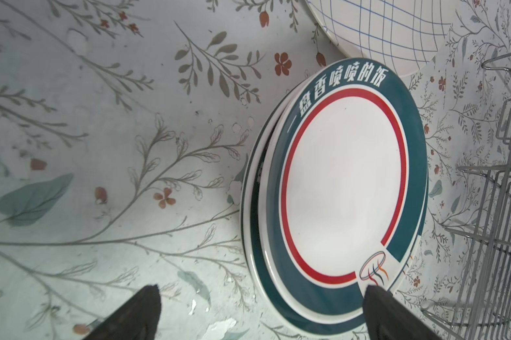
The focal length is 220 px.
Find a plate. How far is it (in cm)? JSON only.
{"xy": [344, 186], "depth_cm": 18.8}
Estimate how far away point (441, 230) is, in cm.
30.2
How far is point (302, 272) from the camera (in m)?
0.159
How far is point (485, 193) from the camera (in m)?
0.343
